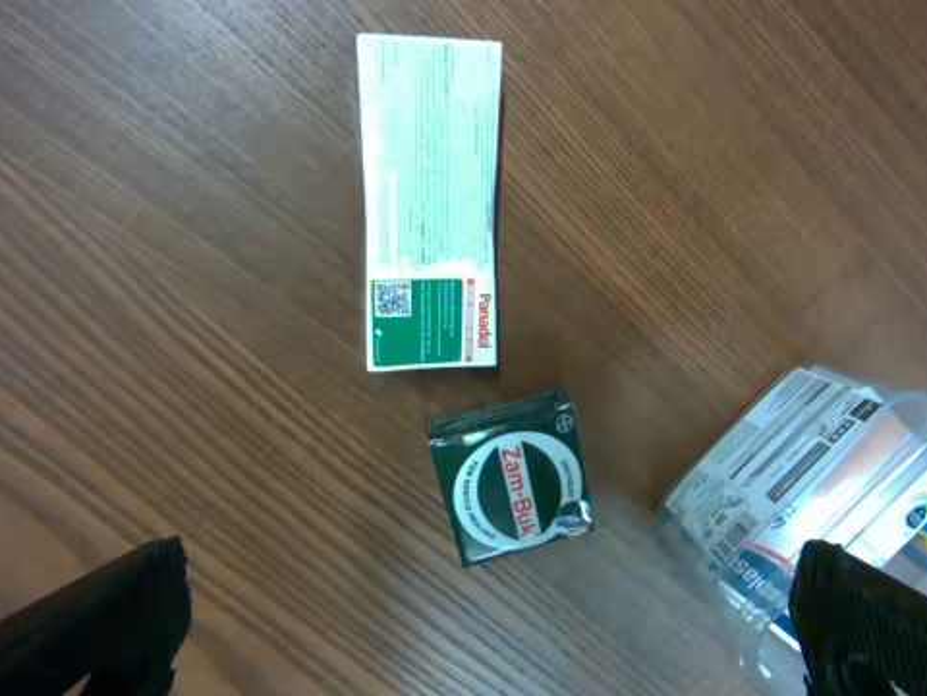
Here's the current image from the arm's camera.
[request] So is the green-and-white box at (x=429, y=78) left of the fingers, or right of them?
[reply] left
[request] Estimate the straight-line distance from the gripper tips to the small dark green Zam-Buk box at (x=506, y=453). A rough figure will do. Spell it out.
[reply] six inches
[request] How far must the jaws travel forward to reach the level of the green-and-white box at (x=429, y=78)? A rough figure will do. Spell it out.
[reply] seven inches
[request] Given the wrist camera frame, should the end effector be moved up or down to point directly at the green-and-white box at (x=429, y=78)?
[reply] up
